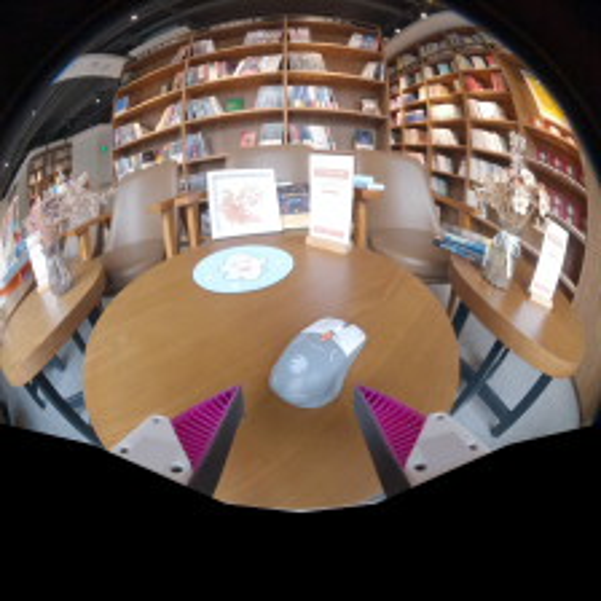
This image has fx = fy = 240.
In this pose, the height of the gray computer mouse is 3.7 cm.
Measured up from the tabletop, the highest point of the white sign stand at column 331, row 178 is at 20.3 cm.
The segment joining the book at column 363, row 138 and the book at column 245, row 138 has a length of 105.4 cm.
